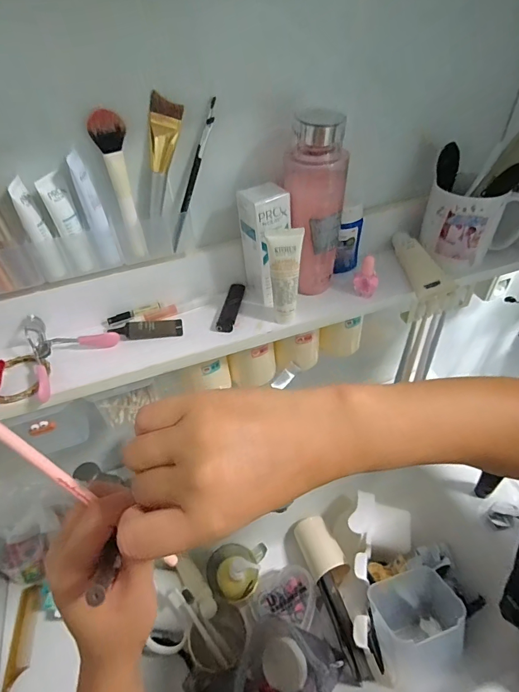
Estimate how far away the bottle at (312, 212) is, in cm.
40.8
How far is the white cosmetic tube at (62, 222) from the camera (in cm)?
36.7
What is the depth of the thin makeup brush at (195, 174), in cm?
39.2
